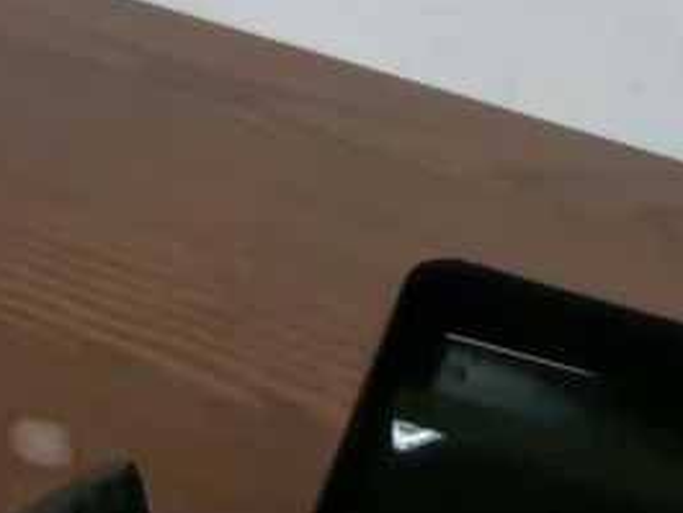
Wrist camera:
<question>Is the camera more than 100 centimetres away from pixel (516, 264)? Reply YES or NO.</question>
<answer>NO.</answer>
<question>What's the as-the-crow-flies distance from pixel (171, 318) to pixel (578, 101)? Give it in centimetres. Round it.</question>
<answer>About 34 centimetres.</answer>
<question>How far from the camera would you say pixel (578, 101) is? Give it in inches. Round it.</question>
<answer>About 23 inches.</answer>
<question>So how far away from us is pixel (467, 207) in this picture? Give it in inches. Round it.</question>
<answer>About 19 inches.</answer>
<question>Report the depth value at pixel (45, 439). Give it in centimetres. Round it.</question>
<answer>About 31 centimetres.</answer>
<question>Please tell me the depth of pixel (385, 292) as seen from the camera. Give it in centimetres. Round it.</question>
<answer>About 40 centimetres.</answer>
